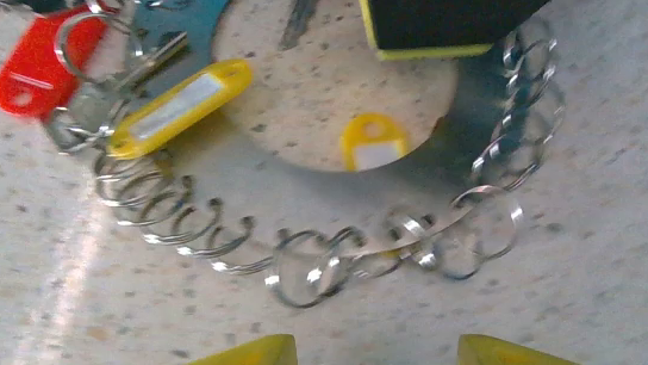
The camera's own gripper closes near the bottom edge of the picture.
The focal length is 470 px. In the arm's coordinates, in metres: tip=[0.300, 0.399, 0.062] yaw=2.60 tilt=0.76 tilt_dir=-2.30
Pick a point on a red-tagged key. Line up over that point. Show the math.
Red-tagged key: pixel (42, 66)
Spot straight below the gripper: (348, 345)
Gap right in the image ≈ -0.100 m
Gap up in the image ≈ 0.086 m
Image right, in the arm's axes = (cos(yaw), sin(yaw)) = (cos(2.60), sin(2.60)) = (-0.857, 0.516)
Image up, in the arm's axes = (-sin(yaw), cos(yaw)) = (-0.516, -0.857)
Move = gap right × image right + gap up × image up = -0.100 × (-0.857, 0.516) + 0.086 × (-0.516, -0.857) = (0.041, -0.125) m
New position = tip + move = (0.300, 0.399) + (0.041, -0.125) = (0.341, 0.274) m
Length of the move = √(0.041² + (-0.125)²) = 0.132 m
Lined up before moving (within 0.02 m)? 0.132 ≥ 0.02, so no
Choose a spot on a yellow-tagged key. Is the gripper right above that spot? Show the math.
Yellow-tagged key: pixel (182, 107)
Spot straight below the gripper: (348, 345)
Gap right in the image ≈ -0.053 m
Gap up in the image ≈ 0.070 m
Image right, in the arm's axes = (cos(yaw), sin(yaw)) = (cos(2.60), sin(2.60)) = (-0.857, 0.516)
Image up, in the arm's axes = (-sin(yaw), cos(yaw)) = (-0.516, -0.857)
Move = gap right × image right + gap up × image up = -0.053 × (-0.857, 0.516) + 0.070 × (-0.516, -0.857) = (0.009, -0.087) m
New position = tip + move = (0.300, 0.399) + (0.009, -0.087) = (0.309, 0.312) m
Length of the move = √(0.009² + (-0.087)²) = 0.087 m
Lined up (within 0.02 m)? 0.087 ≥ 0.02, so no
